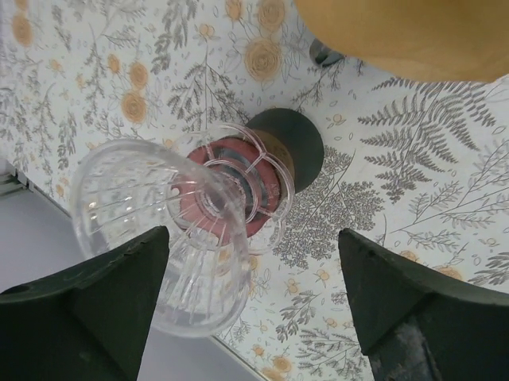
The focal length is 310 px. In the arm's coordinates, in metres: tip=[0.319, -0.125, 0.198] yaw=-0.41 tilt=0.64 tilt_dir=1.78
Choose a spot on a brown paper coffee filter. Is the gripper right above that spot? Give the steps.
Brown paper coffee filter: pixel (421, 40)
Where the gripper would land: (292, 190)
Gap right in the image ≈ 0.061 m
Gap up in the image ≈ 0.085 m
Image right, in the arm's axes = (cos(yaw), sin(yaw)) = (cos(-0.41), sin(-0.41)) = (0.917, -0.399)
Image up, in the arm's axes = (-sin(yaw), cos(yaw)) = (0.399, 0.917)
Move = gap right × image right + gap up × image up = 0.061 × (0.917, -0.399) + 0.085 × (0.399, 0.917) = (0.090, 0.054) m
Goal = tip + move = (0.319, -0.125) + (0.090, 0.054) = (0.409, -0.071) m
Distance to move = √(0.090² + 0.054²) = 0.105 m
Lined up (within 0.02 m)? 0.105 ≥ 0.02, so no
